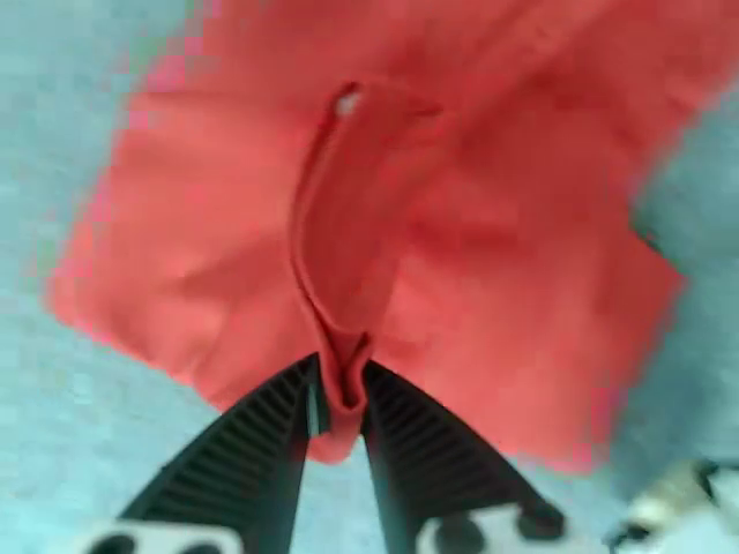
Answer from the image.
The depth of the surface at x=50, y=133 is 0.217 meters.
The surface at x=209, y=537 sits 0.075 meters from the camera.
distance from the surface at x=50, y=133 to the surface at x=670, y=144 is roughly 0.245 meters
